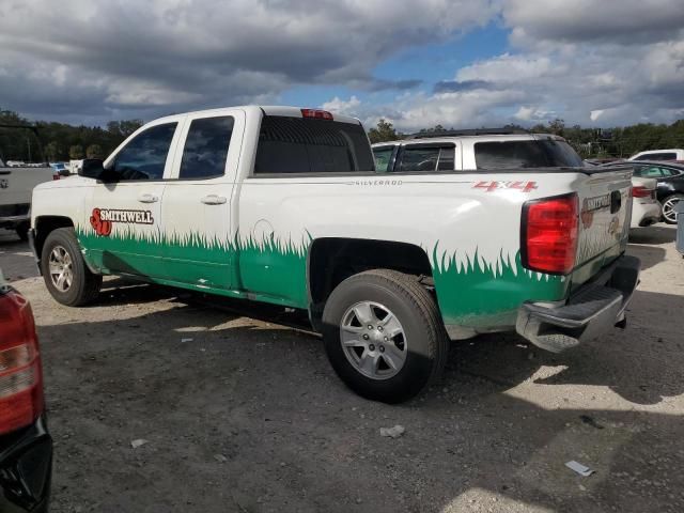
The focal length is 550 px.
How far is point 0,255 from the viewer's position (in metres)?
9.70

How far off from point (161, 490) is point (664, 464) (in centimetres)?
261

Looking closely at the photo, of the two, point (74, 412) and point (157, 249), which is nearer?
point (74, 412)

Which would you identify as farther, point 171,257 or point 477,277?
point 171,257

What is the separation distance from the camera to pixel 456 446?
3.12 metres

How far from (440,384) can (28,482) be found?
286 cm

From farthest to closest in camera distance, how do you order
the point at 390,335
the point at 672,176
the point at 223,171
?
the point at 672,176 → the point at 223,171 → the point at 390,335

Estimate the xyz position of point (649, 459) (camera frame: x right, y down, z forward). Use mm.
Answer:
(1667, 1099, 2967)

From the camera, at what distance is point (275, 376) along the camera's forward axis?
4.07m

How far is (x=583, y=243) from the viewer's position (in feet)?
10.3

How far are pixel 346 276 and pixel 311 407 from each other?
1.03 m

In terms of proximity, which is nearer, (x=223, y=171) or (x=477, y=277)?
(x=477, y=277)

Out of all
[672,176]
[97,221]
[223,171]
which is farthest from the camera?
[672,176]

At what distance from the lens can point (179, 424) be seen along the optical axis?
3.37 m

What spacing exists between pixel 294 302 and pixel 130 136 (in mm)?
2553

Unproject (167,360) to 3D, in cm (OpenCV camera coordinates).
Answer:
(-140, 84, 439)

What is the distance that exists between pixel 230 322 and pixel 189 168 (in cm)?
159

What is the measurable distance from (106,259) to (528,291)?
159 inches

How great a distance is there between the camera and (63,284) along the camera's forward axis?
5.89 meters

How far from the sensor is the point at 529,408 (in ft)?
11.7

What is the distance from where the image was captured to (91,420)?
3.40 metres

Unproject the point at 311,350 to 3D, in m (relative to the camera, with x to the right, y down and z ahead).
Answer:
(-0.26, 0.78, 4.59)

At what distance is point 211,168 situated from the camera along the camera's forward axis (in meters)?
4.41
